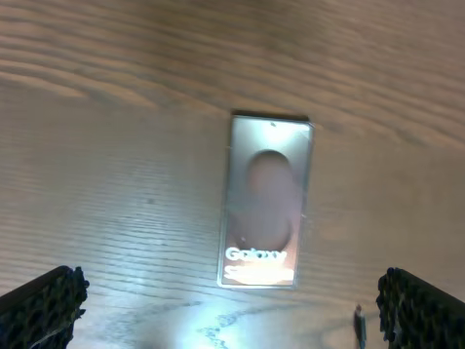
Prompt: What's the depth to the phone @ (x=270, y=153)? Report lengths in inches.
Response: The camera is 12.0 inches from the phone @ (x=270, y=153).

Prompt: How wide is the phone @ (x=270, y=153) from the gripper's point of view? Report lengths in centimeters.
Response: 7.9 centimeters, roughly.

